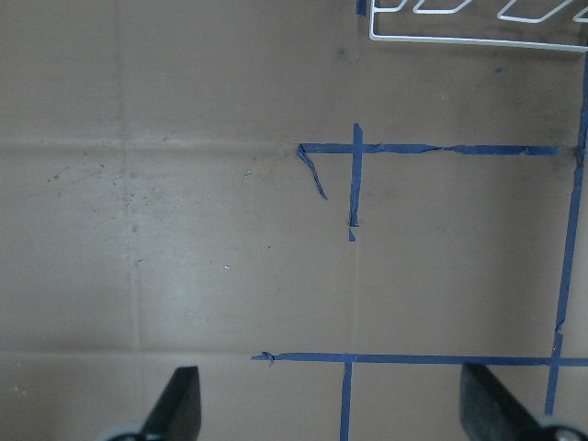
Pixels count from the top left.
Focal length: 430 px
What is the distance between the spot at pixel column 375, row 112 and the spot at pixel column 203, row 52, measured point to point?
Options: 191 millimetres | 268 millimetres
191 millimetres

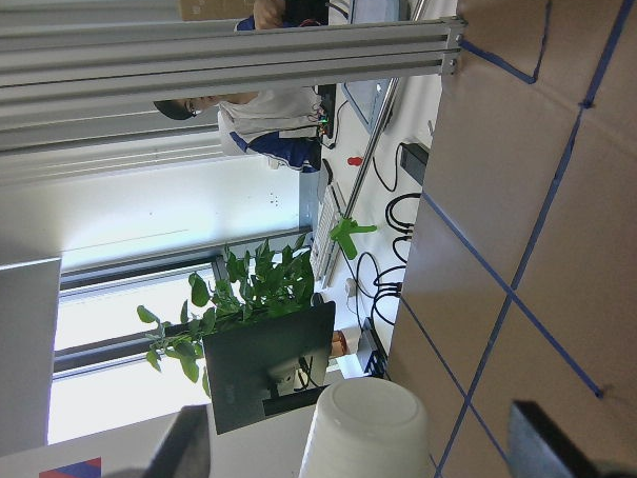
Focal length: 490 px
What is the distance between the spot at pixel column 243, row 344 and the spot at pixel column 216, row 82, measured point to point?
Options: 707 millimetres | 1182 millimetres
707 millimetres

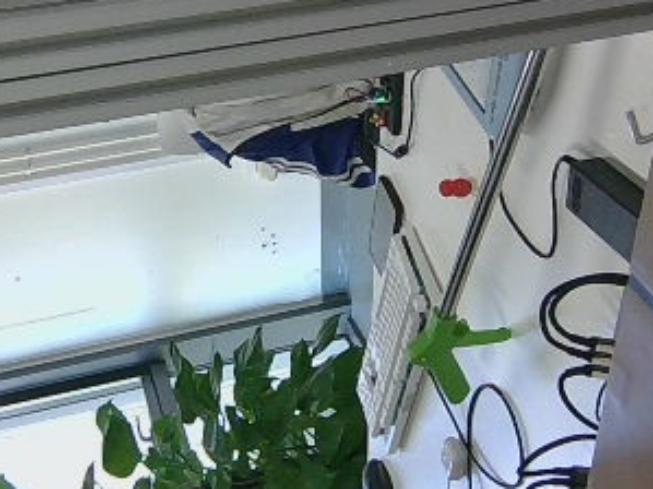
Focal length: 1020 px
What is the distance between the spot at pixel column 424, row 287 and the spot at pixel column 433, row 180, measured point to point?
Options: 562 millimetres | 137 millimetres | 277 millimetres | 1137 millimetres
137 millimetres

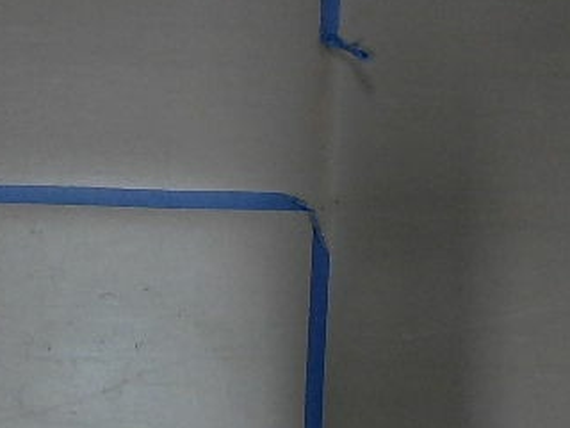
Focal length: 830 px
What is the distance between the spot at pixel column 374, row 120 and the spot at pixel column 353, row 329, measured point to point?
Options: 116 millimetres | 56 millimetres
116 millimetres

